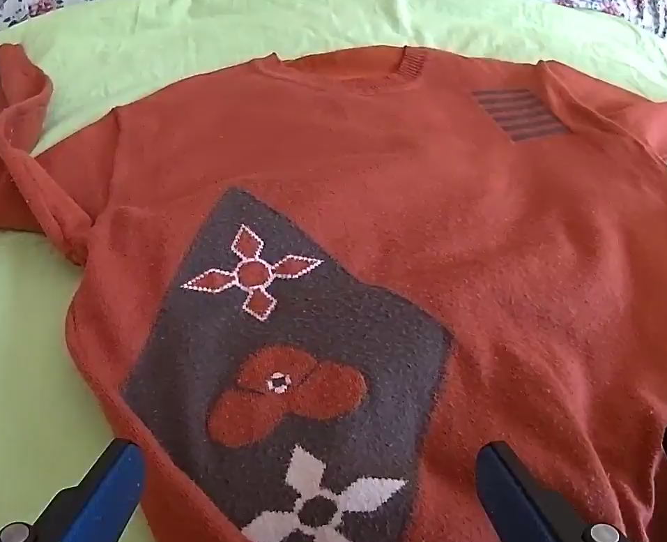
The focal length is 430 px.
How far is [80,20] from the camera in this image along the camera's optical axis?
0.412 metres

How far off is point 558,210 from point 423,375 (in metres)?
0.181

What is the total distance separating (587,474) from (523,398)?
0.051 m

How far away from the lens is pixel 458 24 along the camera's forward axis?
502 mm

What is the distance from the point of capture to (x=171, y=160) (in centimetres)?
30.4

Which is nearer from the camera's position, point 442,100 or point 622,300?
point 622,300

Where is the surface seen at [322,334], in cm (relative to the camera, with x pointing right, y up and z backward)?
(-0.6, -3.2, -21.5)

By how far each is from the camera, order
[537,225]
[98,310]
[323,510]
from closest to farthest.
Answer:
[323,510], [98,310], [537,225]

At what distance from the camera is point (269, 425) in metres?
0.182

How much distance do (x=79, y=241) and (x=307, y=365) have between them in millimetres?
158

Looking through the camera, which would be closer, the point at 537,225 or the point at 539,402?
the point at 539,402

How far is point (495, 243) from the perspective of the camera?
258 millimetres

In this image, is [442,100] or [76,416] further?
[442,100]

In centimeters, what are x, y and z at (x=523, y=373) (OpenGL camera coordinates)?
(9.7, -4.9, -19.9)

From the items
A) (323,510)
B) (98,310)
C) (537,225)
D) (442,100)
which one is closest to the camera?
(323,510)

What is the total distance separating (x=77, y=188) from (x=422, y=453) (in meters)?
0.304

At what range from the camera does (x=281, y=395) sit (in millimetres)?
192

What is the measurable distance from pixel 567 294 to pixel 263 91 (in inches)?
12.08

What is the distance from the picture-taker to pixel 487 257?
248mm

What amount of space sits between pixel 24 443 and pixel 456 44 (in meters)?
0.590

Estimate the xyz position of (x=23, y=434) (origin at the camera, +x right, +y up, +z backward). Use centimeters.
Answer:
(-16.0, -8.0, -16.8)

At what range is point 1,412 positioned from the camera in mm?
174

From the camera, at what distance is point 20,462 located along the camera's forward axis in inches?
6.19
